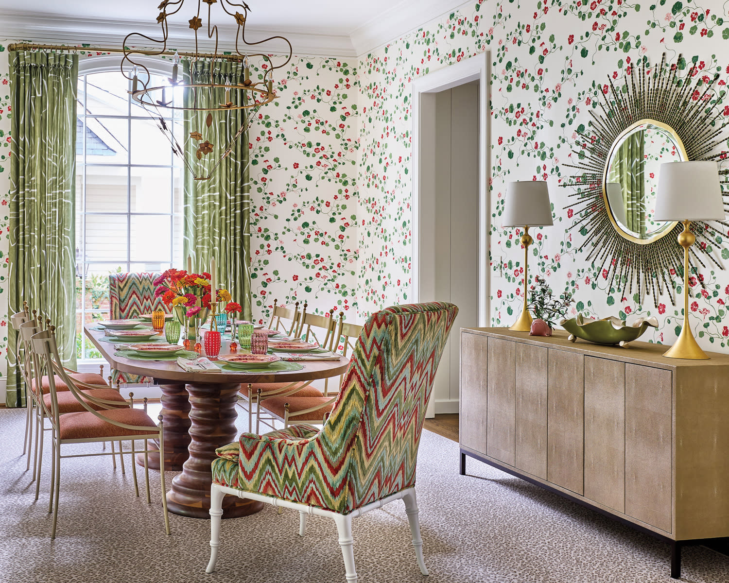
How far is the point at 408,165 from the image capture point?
5.60 m

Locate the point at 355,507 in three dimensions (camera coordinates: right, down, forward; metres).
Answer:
(-0.03, 0.72, 2.44)

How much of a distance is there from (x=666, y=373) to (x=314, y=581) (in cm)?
150

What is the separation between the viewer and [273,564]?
9.24 ft

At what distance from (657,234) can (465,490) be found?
5.27ft

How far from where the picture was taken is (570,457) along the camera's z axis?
3.20m

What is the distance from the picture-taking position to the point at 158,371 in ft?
9.53

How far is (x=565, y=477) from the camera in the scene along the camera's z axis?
10.6ft

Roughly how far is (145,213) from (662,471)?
4794 millimetres

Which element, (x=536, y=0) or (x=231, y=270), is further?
(x=231, y=270)

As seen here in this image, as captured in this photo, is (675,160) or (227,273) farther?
(227,273)

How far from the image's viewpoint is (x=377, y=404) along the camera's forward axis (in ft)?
7.79

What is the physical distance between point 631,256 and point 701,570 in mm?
1388

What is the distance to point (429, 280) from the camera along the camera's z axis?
18.0 feet

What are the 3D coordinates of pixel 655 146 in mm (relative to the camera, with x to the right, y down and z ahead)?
(1318, -656, 3303)

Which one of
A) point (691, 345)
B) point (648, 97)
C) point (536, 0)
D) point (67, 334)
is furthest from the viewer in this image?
point (67, 334)

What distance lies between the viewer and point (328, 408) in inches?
141

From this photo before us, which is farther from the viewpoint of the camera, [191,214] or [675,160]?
[191,214]

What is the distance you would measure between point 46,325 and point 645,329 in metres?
2.86

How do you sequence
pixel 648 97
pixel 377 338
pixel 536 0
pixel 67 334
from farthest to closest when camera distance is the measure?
1. pixel 67 334
2. pixel 536 0
3. pixel 648 97
4. pixel 377 338

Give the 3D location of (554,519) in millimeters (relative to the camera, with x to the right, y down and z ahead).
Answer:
(880, 1056, 3385)

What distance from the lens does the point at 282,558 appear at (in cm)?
288

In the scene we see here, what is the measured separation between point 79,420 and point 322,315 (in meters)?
3.55
